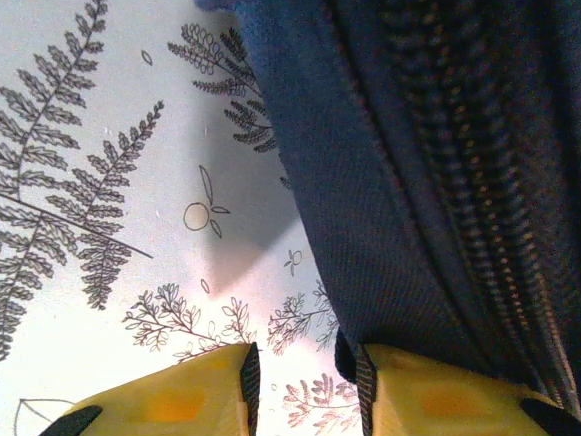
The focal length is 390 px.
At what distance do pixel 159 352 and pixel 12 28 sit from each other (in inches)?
3.12

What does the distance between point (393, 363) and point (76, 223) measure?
0.071 m

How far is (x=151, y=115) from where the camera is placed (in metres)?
0.091

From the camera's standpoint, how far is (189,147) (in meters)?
0.100

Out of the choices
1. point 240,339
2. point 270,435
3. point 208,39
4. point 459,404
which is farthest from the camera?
point 270,435

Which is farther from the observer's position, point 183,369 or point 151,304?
point 151,304

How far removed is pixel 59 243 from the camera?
3.16 inches

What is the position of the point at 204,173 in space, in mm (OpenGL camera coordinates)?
(-23, 12, -106)

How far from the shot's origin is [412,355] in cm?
8.1

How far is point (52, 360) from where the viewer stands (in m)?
0.084

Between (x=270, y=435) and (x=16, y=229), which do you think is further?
(x=270, y=435)

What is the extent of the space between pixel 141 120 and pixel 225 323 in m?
0.067

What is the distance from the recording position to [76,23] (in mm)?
75

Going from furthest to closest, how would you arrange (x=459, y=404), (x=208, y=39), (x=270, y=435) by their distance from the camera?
(x=270, y=435) → (x=208, y=39) → (x=459, y=404)

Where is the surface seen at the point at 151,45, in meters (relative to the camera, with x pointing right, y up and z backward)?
(-0.031, 0.038, -0.087)

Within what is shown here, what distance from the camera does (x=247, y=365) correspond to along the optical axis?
0.273 feet

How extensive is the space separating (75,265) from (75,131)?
28mm

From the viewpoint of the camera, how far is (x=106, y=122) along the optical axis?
0.083 meters

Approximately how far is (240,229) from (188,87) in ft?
0.145

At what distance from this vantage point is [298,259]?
5.85 inches

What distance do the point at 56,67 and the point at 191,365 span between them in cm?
6.3

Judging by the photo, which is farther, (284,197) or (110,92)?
(284,197)

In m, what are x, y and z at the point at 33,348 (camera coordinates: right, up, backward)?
(-0.052, -0.027, -0.080)
